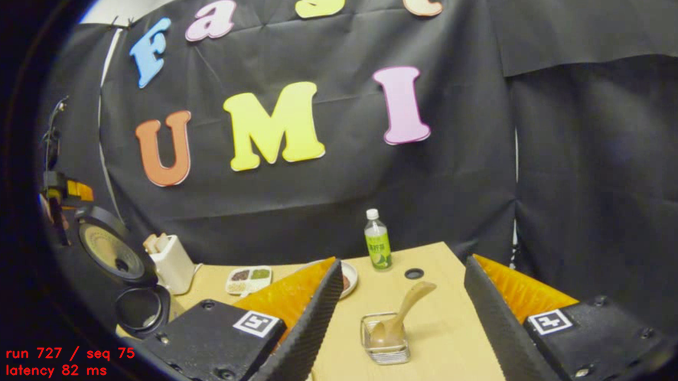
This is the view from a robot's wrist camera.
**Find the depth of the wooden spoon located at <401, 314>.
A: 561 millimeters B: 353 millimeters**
B: 353 millimeters

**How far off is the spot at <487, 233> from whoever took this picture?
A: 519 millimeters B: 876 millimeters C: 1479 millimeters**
B: 876 millimeters

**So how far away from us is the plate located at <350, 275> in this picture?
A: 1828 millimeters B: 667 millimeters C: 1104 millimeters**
B: 667 millimeters

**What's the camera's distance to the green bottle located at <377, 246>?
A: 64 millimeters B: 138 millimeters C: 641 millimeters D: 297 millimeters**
C: 641 millimeters

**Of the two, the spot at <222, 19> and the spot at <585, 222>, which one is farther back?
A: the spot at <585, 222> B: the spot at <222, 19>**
B: the spot at <222, 19>

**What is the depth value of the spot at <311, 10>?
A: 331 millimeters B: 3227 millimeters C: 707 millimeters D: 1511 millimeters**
C: 707 millimeters

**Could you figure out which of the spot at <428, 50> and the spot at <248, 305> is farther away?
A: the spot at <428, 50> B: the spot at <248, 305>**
A: the spot at <428, 50>

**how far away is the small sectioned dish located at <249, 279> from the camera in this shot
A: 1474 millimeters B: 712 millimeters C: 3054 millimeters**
B: 712 millimeters

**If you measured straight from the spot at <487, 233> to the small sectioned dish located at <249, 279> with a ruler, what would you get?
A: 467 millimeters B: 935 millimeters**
B: 935 millimeters

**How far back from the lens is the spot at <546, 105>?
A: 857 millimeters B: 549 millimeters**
B: 549 millimeters

